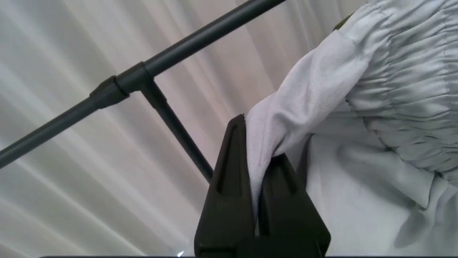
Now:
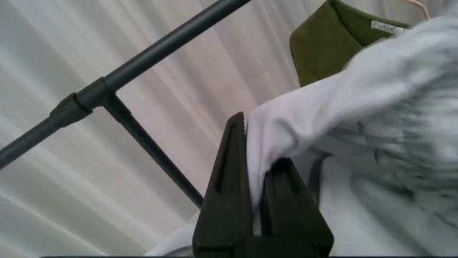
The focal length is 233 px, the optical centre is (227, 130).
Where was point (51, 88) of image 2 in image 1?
[79, 68]
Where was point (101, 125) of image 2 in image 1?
[124, 108]
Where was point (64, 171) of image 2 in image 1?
[85, 150]
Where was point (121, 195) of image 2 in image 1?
[137, 177]
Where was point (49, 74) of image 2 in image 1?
[78, 55]
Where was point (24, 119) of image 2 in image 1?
[52, 97]
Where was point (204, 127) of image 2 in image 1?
[223, 117]
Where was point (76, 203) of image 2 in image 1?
[94, 182]
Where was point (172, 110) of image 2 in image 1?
[193, 98]
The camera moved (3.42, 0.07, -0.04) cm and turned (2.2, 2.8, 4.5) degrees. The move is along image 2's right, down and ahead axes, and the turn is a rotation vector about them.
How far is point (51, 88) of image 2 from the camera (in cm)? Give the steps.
Same point in image 1: (79, 68)
Lens distortion: small
Corrected for the turn = (79, 68) rotated by (-2.2, -2.8, -4.5) degrees = (60, 88)
Shift in x = 60 - 51 = 9 px, too small to triangulate
Estimated depth: about 81.1 cm
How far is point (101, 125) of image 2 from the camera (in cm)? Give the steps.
Same point in image 1: (124, 108)
Lens distortion: small
Corrected for the turn = (124, 108) rotated by (-2.2, -2.8, -4.5) degrees = (109, 125)
Shift in x = 109 - 101 = 8 px, too small to triangulate
Estimated depth: about 93.5 cm
